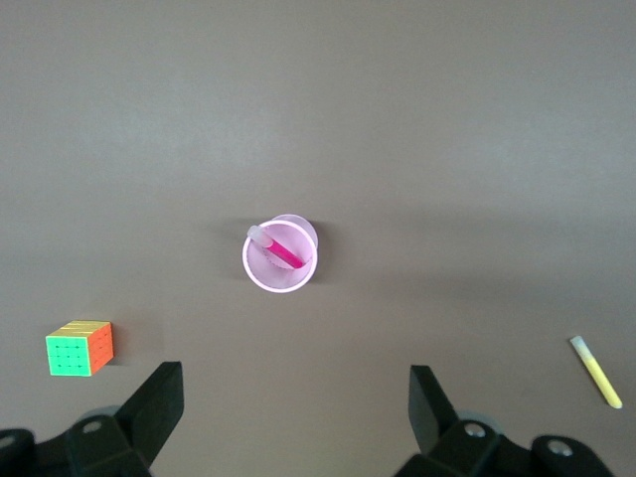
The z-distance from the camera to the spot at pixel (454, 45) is 51 cm.
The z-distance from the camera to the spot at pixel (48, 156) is 55 cm.
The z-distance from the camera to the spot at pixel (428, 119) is 52 cm.
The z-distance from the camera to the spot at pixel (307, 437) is 62 cm.
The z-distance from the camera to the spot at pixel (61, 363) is 54 cm.
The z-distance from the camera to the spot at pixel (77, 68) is 53 cm.
